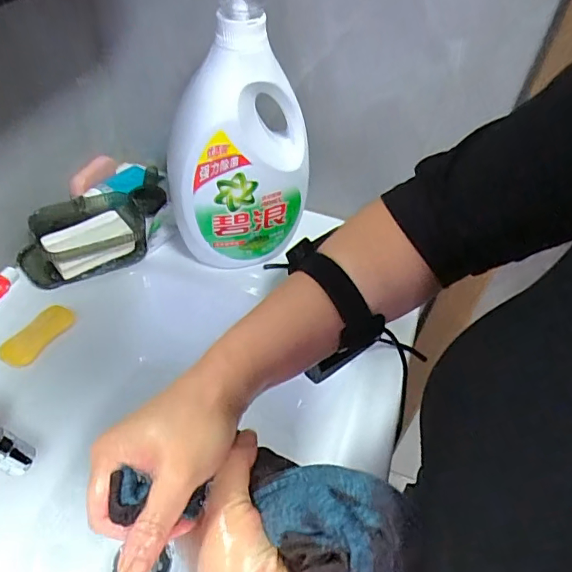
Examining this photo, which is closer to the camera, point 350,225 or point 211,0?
point 350,225

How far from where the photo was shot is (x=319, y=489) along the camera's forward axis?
259 mm

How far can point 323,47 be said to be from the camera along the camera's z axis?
1.958 ft

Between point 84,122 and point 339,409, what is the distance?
0.595 meters

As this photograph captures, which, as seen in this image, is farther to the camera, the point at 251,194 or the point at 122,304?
the point at 122,304

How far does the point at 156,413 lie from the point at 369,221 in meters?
0.195

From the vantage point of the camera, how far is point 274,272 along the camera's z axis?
2.196ft

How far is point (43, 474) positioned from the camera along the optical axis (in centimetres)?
53.8

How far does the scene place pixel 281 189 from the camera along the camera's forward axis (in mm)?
594

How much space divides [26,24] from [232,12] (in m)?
0.258

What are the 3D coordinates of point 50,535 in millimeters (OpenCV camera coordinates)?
(-252, 267, 521)

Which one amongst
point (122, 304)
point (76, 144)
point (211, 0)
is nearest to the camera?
point (211, 0)

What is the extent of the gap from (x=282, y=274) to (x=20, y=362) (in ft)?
1.096

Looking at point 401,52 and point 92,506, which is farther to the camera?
point 401,52

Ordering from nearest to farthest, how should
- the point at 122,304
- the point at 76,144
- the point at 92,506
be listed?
the point at 92,506 < the point at 122,304 < the point at 76,144

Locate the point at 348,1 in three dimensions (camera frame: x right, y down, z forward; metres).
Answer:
(0.073, -0.331, 0.573)

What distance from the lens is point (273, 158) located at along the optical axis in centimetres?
56.5

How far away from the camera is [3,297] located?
602mm

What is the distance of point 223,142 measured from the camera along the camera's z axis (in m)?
0.517

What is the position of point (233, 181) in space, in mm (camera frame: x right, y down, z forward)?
(-60, -119, 558)

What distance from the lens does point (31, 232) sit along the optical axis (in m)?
0.597

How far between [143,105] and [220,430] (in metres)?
0.636

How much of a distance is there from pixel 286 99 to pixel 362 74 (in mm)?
193
